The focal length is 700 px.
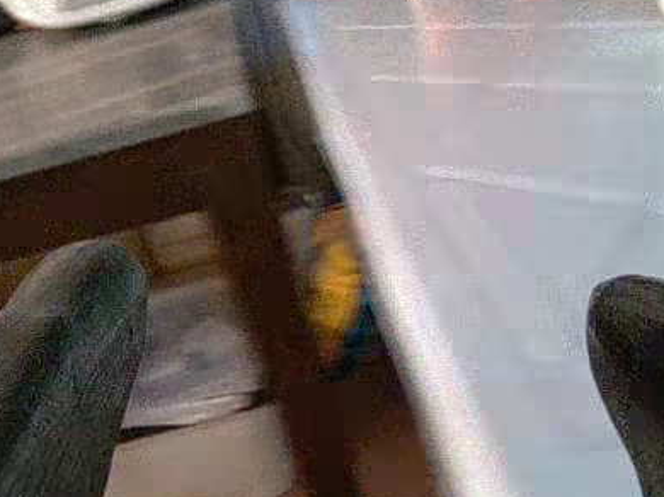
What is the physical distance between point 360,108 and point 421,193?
0.130 meters

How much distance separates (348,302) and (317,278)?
53 mm

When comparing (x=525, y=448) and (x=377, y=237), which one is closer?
(x=525, y=448)

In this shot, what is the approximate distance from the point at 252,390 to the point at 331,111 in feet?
1.897

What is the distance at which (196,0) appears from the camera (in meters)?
0.852

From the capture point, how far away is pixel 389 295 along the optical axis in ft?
0.887

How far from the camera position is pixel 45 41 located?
2.790ft

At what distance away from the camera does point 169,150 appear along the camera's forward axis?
511 millimetres

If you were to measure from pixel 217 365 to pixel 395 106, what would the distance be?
2.115ft

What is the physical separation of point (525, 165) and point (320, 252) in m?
0.636

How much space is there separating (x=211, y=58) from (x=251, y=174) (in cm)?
11.9

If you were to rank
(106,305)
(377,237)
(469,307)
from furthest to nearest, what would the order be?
1. (377,237)
2. (469,307)
3. (106,305)

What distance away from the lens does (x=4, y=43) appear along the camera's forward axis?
2.976ft

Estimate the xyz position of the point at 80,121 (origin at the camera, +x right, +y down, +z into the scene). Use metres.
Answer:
(-0.188, -0.095, 0.512)

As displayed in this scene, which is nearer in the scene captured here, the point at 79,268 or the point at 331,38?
the point at 79,268

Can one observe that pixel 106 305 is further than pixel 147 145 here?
No

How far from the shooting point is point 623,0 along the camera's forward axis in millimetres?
469

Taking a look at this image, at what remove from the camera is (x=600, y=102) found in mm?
334

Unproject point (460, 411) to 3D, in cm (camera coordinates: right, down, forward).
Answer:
(3.6, 4.5, 19.1)

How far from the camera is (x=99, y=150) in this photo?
49.7 centimetres

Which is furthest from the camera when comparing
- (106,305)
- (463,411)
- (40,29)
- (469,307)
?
(40,29)

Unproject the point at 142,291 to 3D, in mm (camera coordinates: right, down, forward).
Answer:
(-28, 6, 102)

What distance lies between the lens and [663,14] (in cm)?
42.4
